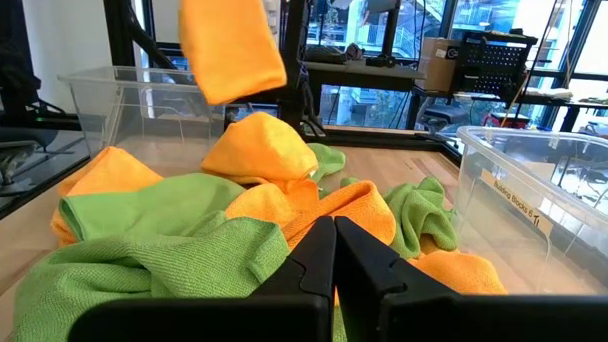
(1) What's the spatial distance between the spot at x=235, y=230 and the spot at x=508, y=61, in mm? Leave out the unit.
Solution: 2489
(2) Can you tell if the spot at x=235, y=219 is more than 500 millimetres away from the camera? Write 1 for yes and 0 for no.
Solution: 0
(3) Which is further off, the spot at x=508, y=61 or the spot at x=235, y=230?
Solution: spot at x=508, y=61
